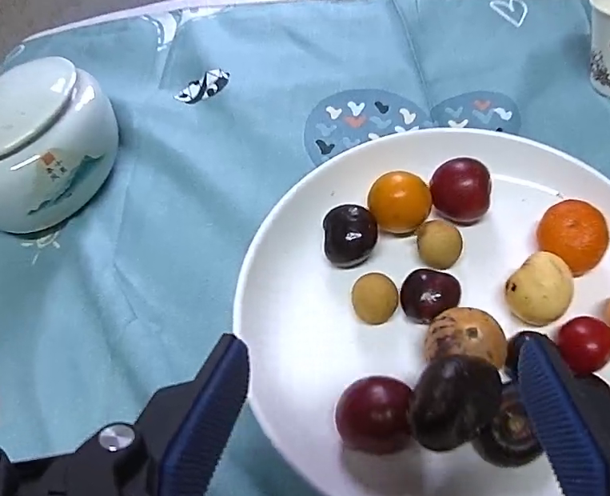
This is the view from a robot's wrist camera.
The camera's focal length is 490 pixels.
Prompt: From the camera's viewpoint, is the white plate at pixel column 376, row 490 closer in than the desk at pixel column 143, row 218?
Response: Yes

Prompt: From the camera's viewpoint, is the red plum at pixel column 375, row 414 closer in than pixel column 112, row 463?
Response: No

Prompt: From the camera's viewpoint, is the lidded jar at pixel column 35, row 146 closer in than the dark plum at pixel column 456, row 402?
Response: No

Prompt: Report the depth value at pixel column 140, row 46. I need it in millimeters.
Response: About 453 mm

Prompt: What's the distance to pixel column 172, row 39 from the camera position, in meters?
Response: About 0.453 m

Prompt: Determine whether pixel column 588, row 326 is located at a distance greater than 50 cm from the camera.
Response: No

